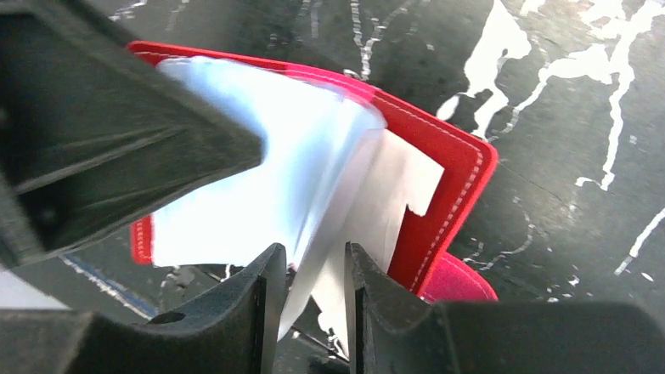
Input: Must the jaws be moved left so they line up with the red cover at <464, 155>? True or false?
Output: False
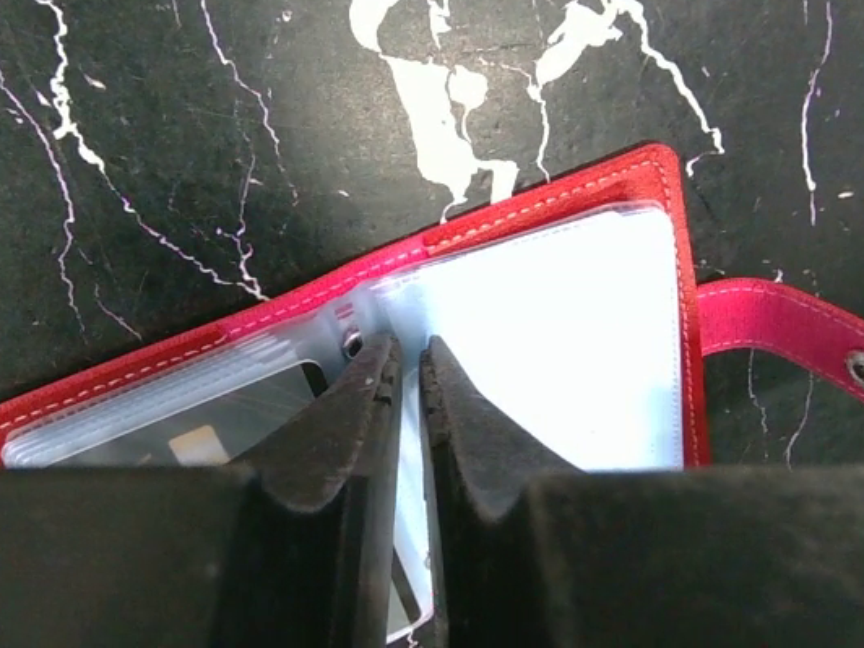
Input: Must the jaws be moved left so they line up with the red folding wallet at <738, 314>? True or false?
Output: False
